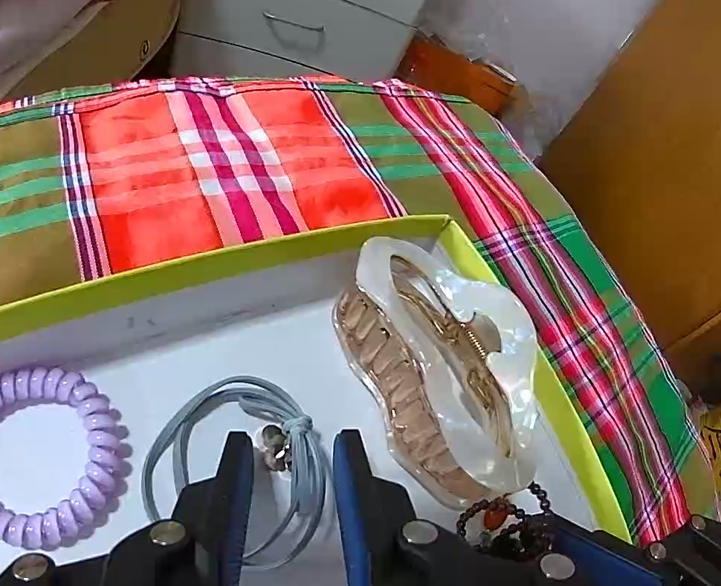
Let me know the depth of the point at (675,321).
72.0 cm
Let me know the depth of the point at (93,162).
15.5 cm
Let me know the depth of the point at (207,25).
65.5 cm
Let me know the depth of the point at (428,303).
14.6 cm
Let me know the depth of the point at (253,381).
13.4 cm
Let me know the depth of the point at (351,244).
15.3 cm
